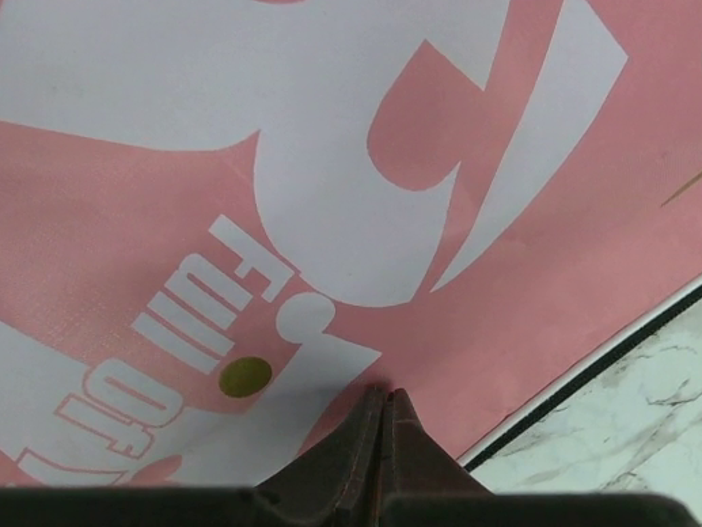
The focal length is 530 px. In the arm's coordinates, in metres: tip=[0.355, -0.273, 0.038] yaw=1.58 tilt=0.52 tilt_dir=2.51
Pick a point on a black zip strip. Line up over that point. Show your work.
Black zip strip: at (647, 330)
Where the gripper would land: (383, 395)
Offset right in the image ~ 0.102 m
Offset up in the image ~ -0.002 m
Image right, in the arm's axes = (cos(yaw), sin(yaw)) = (cos(1.58), sin(1.58)) = (-0.009, 1.000)
Image up, in the arm's axes = (-sin(yaw), cos(yaw)) = (-1.000, -0.009)
Move = offset right * image right + offset up * image up = 0.102 * (-0.009, 1.000) + (-0.002) * (-1.000, -0.009) = (0.001, 0.102) m
Target = tip + move = (0.355, -0.273) + (0.001, 0.102) = (0.356, -0.171) m
Distance to move = sqrt(0.001**2 + 0.102**2) = 0.102 m
Lined up before moving (within 0.02 m)? 0.102 >= 0.02, so no
